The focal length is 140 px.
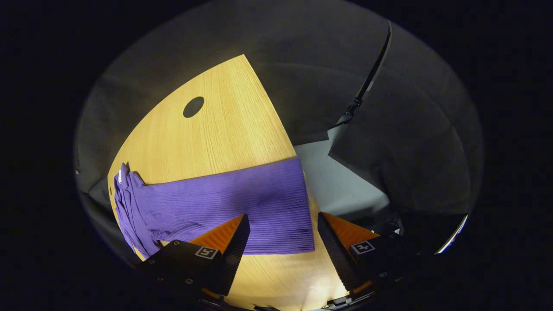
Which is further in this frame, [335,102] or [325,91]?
[335,102]

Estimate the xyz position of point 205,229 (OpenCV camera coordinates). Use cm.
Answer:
(-10.1, 11.0, 15.2)

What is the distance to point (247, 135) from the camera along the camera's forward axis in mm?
179

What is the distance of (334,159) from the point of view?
968 mm

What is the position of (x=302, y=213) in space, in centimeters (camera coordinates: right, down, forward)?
(2.8, 6.8, 14.5)

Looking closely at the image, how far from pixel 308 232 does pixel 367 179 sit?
917 mm

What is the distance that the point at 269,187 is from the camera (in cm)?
15.9

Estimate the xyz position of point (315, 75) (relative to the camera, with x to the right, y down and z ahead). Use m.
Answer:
(0.110, -0.279, 0.325)

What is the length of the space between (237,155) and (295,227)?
12.3 centimetres

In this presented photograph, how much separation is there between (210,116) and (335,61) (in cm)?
34.1

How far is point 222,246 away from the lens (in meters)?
0.078

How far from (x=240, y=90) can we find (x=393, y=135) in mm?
583

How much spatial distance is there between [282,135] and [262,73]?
11.82 inches

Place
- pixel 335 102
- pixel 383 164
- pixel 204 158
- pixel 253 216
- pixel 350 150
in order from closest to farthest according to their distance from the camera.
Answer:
pixel 253 216 → pixel 204 158 → pixel 335 102 → pixel 383 164 → pixel 350 150

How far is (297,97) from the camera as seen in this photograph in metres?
0.455

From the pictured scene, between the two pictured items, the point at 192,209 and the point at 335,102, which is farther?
the point at 335,102

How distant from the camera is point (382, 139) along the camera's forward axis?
491 millimetres

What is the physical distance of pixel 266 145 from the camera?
17.2cm

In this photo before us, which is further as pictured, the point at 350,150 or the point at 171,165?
the point at 350,150

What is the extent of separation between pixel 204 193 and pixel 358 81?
1.649 feet

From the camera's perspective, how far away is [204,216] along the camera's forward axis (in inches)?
6.34

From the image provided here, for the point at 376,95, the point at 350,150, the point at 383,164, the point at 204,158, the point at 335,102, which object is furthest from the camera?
the point at 350,150

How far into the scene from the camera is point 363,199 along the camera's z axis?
0.826 m
